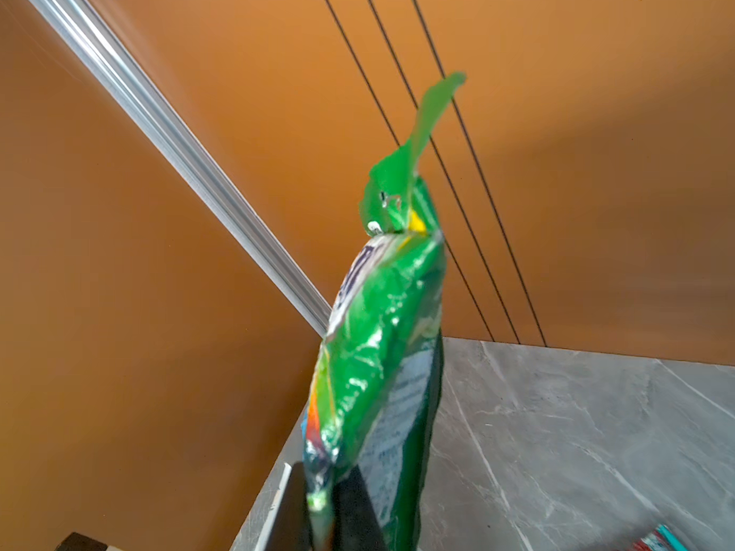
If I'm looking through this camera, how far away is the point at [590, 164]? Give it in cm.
From the lens, the point at [590, 164] is about 34.6 centimetres away.
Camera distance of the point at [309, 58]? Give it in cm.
From the lens, the point at [309, 58] is about 37.4 centimetres away.
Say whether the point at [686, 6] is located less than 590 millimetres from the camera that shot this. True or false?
True.
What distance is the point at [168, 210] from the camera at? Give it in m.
Relative to the camera, the point at [168, 210] sits at a depth of 0.546 metres.
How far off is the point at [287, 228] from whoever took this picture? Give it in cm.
The point at [287, 228] lies at roughly 62.5 centimetres from the camera.
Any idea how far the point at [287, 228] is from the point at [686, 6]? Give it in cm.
The point at [686, 6] lies at a distance from the point at [287, 228] of about 51.3 centimetres.
